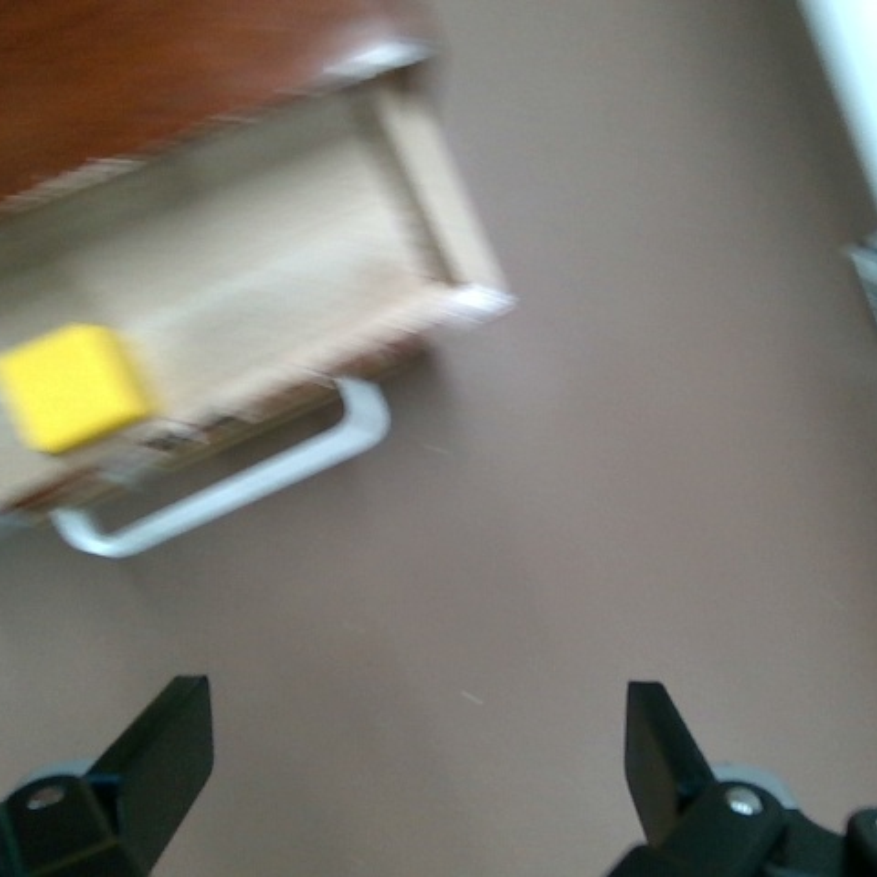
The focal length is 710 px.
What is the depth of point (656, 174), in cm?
54.3
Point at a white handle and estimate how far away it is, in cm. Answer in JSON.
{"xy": [364, 424], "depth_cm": 39.2}
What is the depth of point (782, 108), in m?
0.56
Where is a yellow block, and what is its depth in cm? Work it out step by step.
Pixel: (68, 384)
Opposite edges: (46, 335), (92, 439)
Apparent size = √((92 − 46)² + (439 − 335)²) = 114 px
Actual size ≈ 5.7 cm
Distance from the camera = focal length × actual size / apparent size = 710 × 5.7 / 114 = 35.5 cm
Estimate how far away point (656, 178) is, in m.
0.54
